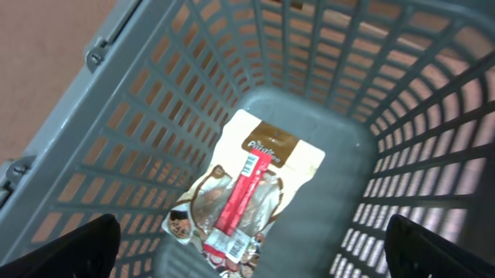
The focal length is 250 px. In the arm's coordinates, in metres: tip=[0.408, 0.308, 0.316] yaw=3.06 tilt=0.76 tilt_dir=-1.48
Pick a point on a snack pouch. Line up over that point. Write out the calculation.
Snack pouch: at (222, 215)
Going straight down, the gripper lands at: (279, 219)
Gap right in the picture ~ -0.078 m
Gap up in the picture ~ 0.005 m
Picture right, in the arm's axes = (cos(yaw), sin(yaw)) = (cos(3.06), sin(3.06)) = (-0.997, 0.082)
Picture up, in the arm's axes = (-sin(yaw), cos(yaw)) = (-0.082, -0.997)
Move = gap right * picture right + gap up * picture up = -0.078 * (-0.997, 0.082) + 0.005 * (-0.082, -0.997) = (0.077, -0.011) m
New position = tip + move = (0.408, 0.308) + (0.077, -0.011) = (0.485, 0.297) m
Distance to move = sqrt(0.077**2 + (-0.011)**2) = 0.078 m
Lined up to begin with (within 0.02 m)? 0.078 >= 0.02, so no
